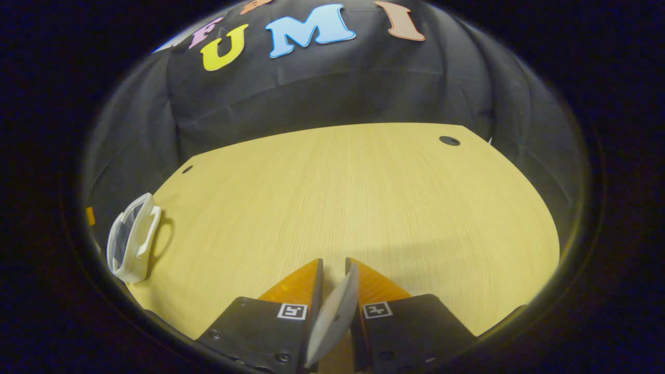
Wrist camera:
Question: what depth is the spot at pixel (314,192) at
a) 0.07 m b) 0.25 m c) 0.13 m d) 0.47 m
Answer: b

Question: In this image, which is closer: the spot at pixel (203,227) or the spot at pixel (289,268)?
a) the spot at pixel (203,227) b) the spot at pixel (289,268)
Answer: b

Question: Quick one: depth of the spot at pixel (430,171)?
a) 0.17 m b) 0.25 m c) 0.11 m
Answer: b

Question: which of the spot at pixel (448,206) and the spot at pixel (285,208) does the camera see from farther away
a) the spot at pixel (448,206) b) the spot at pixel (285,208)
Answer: b

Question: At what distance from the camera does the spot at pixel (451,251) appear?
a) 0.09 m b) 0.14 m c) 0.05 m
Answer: b

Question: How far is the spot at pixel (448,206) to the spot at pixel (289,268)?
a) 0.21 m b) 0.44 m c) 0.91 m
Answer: a

